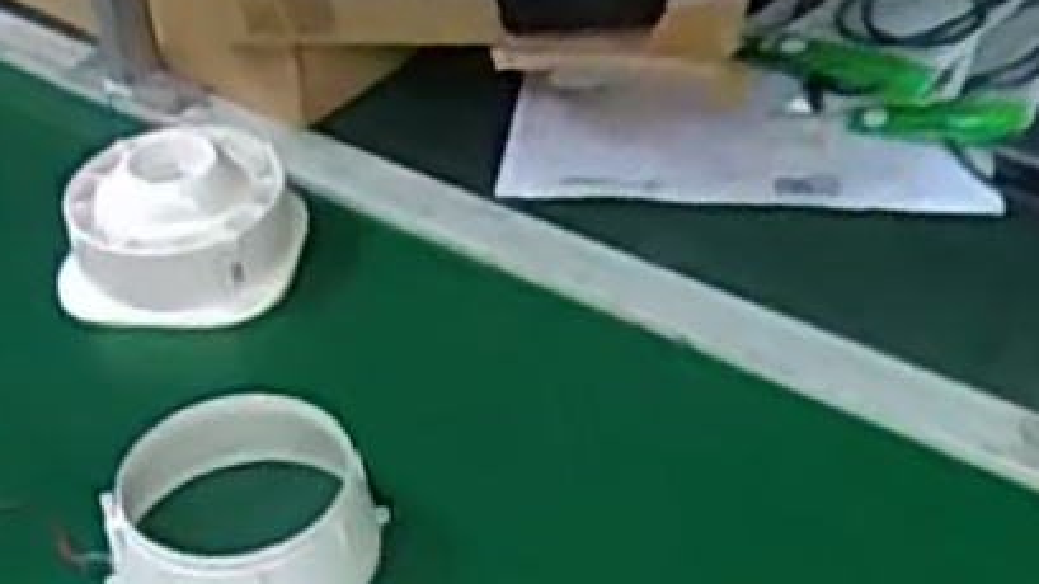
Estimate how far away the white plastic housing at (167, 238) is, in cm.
112.7
